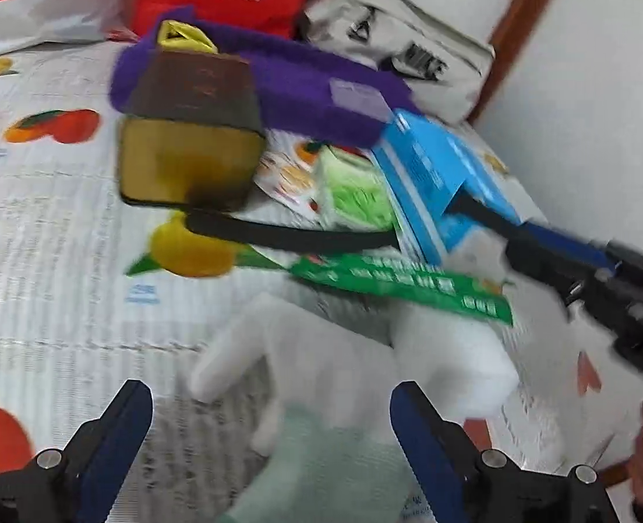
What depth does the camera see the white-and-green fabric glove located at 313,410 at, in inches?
about 5.3 in

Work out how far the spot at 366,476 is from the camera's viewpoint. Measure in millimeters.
about 125 mm

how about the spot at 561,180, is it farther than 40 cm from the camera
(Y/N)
Y

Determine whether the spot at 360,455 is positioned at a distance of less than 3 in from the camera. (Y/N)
N

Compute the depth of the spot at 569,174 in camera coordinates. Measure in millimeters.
about 589 mm

